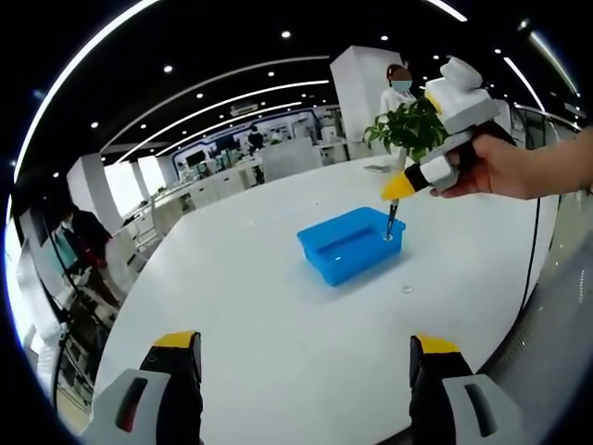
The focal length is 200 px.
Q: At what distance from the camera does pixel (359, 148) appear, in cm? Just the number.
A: 310.2
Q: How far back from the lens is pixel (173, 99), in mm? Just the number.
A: 2425
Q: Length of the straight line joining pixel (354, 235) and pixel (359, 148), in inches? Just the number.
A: 127.6
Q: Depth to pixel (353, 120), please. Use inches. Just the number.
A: 117.4
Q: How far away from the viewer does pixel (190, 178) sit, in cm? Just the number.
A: 421.7
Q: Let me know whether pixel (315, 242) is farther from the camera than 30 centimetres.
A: Yes.
